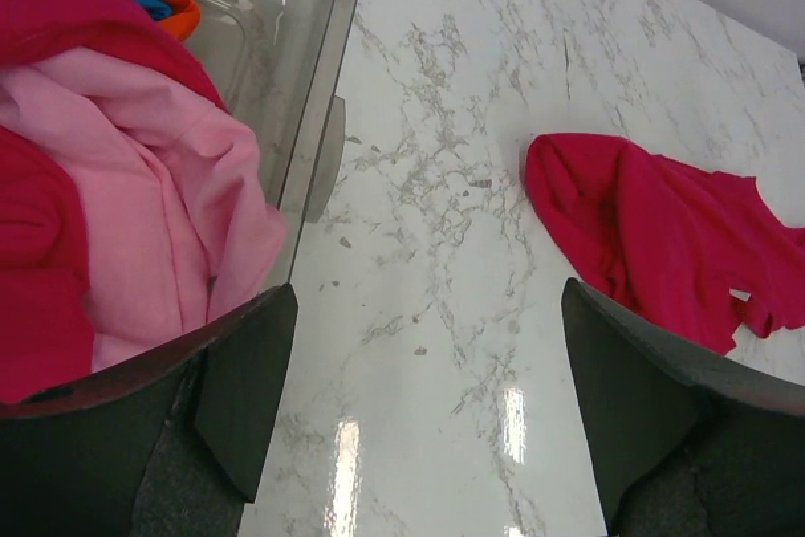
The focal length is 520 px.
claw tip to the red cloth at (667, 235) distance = 41.4cm
